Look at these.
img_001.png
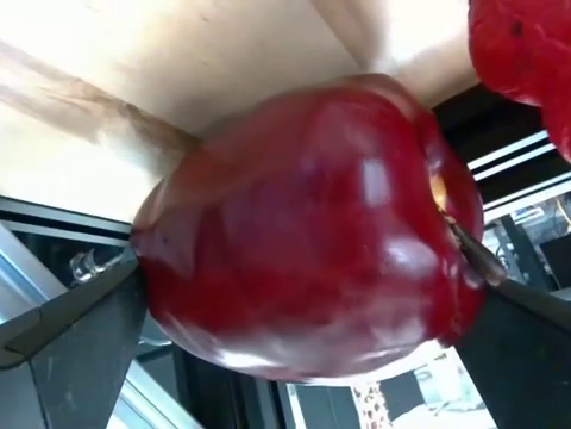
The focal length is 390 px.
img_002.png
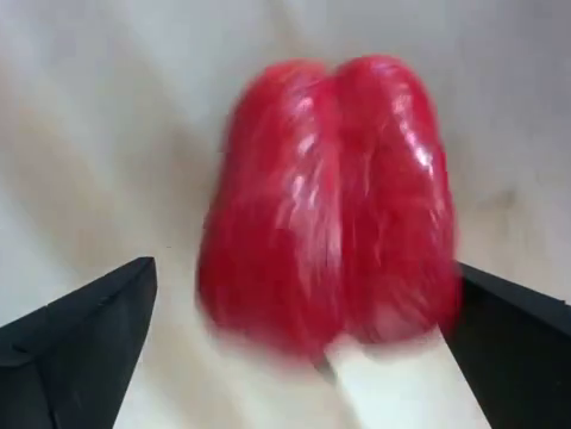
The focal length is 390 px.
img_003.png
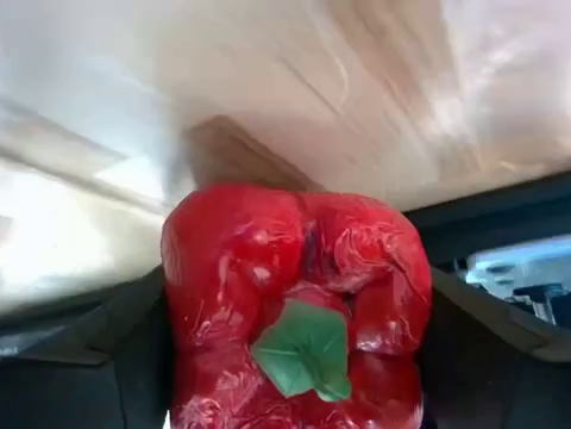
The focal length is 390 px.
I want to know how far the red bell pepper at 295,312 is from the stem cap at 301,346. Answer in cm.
0.7 centimetres
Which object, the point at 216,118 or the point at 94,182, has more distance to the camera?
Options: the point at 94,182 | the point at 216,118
the point at 94,182
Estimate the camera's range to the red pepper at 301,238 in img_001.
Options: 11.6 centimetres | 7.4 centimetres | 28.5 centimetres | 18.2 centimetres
7.4 centimetres
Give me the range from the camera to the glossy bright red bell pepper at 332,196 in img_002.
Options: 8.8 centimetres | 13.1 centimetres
8.8 centimetres
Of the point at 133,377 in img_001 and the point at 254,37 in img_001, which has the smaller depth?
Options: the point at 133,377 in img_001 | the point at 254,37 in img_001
the point at 254,37 in img_001
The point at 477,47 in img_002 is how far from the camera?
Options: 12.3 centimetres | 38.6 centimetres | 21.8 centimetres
12.3 centimetres
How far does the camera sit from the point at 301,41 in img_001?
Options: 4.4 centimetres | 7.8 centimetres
7.8 centimetres
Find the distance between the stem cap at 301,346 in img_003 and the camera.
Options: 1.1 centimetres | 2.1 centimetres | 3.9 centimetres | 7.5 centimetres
7.5 centimetres
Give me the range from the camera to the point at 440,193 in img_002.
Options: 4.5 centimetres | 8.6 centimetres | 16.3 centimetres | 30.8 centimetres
8.6 centimetres
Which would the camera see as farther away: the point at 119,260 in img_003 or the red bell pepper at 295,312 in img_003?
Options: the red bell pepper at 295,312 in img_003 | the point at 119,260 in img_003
the point at 119,260 in img_003
